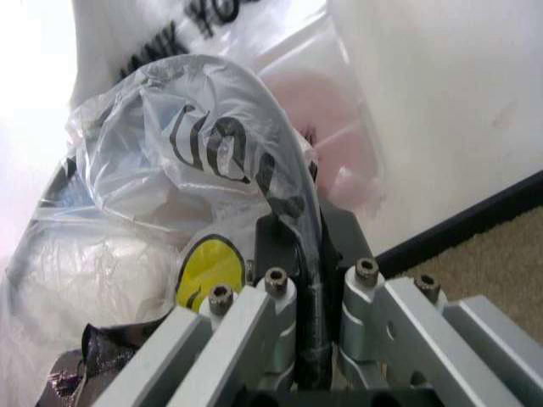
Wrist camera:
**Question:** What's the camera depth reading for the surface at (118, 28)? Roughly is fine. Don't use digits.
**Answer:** Twelve inches.

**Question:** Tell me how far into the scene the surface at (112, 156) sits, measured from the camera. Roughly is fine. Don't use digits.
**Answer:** Seven inches.

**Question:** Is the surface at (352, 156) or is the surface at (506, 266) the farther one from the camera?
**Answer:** The surface at (506, 266).

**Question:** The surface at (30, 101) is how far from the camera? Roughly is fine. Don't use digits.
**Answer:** Fourteen inches.

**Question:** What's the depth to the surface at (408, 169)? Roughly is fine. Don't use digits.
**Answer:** Sixteen inches.

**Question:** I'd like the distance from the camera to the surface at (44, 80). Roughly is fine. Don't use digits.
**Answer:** Fourteen inches.

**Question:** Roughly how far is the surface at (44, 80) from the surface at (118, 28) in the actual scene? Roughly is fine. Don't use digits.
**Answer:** Five inches.

